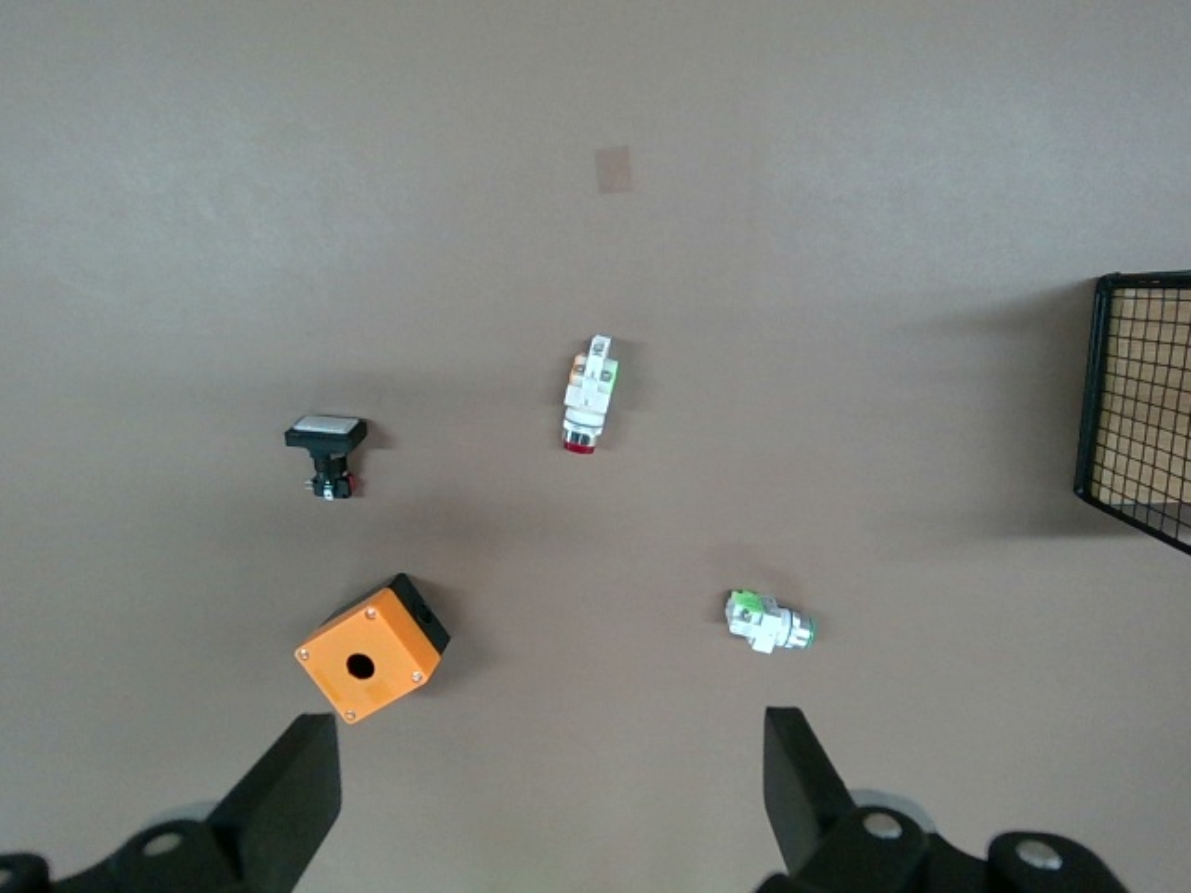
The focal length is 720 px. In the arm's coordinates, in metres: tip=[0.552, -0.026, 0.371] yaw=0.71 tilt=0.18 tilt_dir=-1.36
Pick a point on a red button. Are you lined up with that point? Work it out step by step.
Red button: pixel (588, 391)
Spot straight below the gripper: (632, 411)
Error right in the image: about -0.028 m
Error up in the image: about 0.021 m
Image right, in the arm's axes = (cos(yaw), sin(yaw)) = (cos(0.71), sin(0.71)) = (0.758, 0.652)
Image up, in the arm's axes = (-sin(yaw), cos(yaw)) = (-0.652, 0.758)
Move = error right * image right + error up * image up = -0.028 * (0.758, 0.652) + 0.021 * (-0.652, 0.758) = (-0.035, -0.002) m
Target = tip + move = (0.552, -0.026) + (-0.035, -0.002) = (0.517, -0.028) m
Distance to move = sqrt((-0.035)^2 + (-0.002)^2) = 0.035 m
Lined up (within 0.02 m)? 0.035 >= 0.02, so no
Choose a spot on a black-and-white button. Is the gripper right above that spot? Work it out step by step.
Black-and-white button: pixel (326, 454)
Spot straight below the gripper: (632, 411)
Error right in the image: about -0.224 m
Error up in the image: about -0.025 m
Image right, in the arm's axes = (cos(yaw), sin(yaw)) = (cos(0.71), sin(0.71)) = (0.758, 0.652)
Image up, in the arm's axes = (-sin(yaw), cos(yaw)) = (-0.652, 0.758)
Move = error right * image right + error up * image up = -0.224 * (0.758, 0.652) + (-0.025) * (-0.652, 0.758) = (-0.153, -0.165) m
Target = tip + move = (0.552, -0.026) + (-0.153, -0.165) = (0.399, -0.191) m
Distance to move = sqrt((-0.153)^2 + (-0.165)^2) = 0.225 m
Lined up (within 0.02 m)? 0.225 >= 0.02, so no
